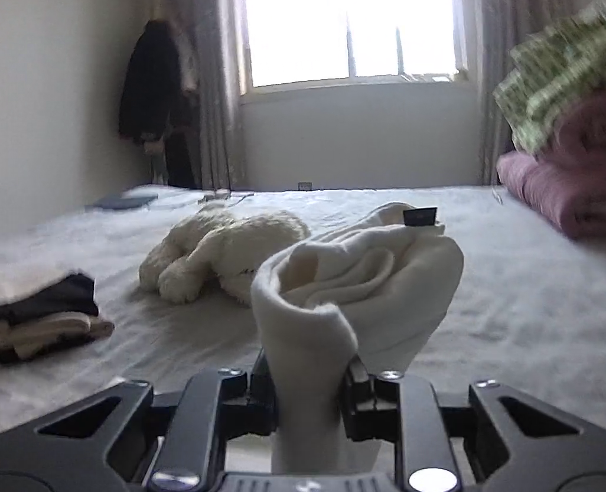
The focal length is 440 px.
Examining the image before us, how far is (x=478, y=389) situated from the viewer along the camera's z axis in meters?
0.08

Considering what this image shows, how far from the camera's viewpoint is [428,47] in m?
2.37

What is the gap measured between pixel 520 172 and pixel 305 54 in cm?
188.3

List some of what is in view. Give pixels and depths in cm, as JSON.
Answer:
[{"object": "plush dog", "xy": [224, 257], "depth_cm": 57.3}]

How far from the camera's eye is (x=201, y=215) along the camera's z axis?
27.57 inches

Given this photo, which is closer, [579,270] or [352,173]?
[579,270]

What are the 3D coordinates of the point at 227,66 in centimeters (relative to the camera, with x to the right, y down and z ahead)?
(-44.9, -107.1, 245.2)

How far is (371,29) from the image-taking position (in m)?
2.42

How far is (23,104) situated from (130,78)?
74.0cm

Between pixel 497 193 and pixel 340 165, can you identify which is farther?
pixel 340 165

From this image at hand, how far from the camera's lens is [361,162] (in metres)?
2.47

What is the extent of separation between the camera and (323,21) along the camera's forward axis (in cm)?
247.1

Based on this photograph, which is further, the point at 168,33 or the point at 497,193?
the point at 168,33

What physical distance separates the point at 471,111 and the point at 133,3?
7.117 ft

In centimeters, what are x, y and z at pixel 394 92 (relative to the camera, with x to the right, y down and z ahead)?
(51.5, -86.8, 235.1)

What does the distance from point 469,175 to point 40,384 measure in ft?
7.65

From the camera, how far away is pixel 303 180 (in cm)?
258.3

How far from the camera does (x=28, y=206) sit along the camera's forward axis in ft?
5.95
